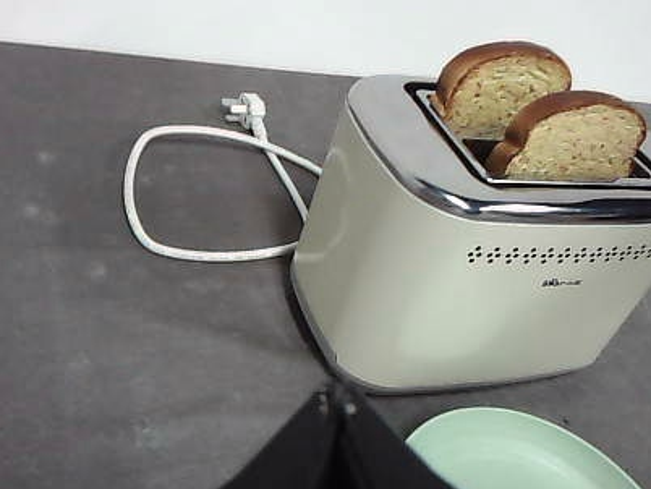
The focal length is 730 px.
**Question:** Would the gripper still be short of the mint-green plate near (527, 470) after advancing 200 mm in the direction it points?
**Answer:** yes

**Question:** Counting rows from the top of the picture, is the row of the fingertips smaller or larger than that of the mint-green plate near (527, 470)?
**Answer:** smaller

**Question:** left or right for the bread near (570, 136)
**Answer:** right

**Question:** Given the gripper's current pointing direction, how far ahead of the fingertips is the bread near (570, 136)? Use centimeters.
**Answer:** 33.0 cm

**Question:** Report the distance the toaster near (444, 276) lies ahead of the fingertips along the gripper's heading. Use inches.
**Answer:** 11.5 in

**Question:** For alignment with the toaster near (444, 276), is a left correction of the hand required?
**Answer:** no

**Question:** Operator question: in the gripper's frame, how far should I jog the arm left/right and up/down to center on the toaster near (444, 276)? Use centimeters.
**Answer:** right by 6.5 cm; down by 9.1 cm

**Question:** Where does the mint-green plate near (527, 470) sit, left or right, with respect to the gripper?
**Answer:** right

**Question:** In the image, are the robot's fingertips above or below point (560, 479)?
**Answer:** above

